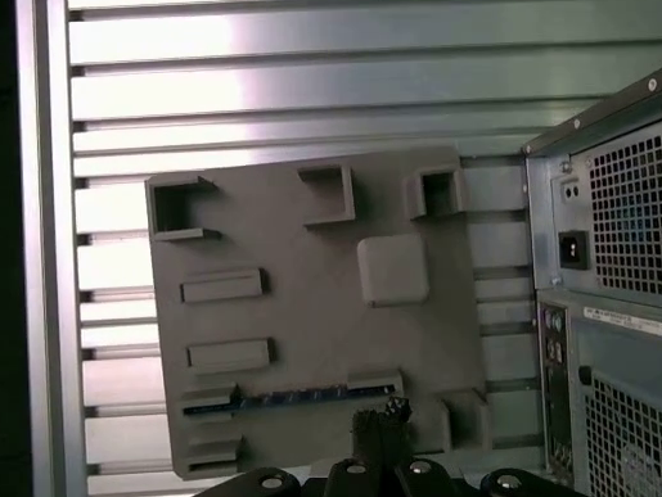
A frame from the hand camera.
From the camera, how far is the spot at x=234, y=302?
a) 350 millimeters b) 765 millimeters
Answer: a
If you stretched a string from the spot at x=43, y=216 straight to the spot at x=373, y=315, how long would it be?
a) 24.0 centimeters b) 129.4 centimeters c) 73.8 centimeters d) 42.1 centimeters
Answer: a
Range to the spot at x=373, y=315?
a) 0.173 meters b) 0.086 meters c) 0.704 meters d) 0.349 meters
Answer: d
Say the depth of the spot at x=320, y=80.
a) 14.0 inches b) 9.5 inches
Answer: a
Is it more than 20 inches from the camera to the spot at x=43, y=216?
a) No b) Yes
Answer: a
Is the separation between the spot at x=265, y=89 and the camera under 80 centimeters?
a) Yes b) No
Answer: a
